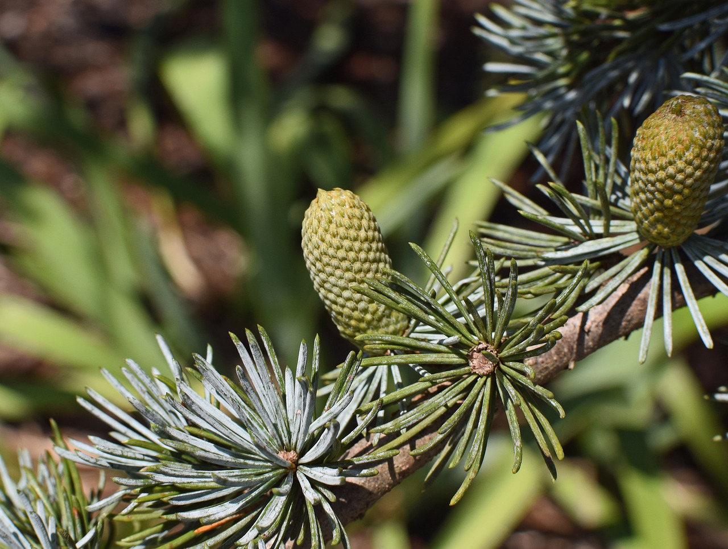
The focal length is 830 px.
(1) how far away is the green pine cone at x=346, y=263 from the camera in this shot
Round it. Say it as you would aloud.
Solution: Eight inches.
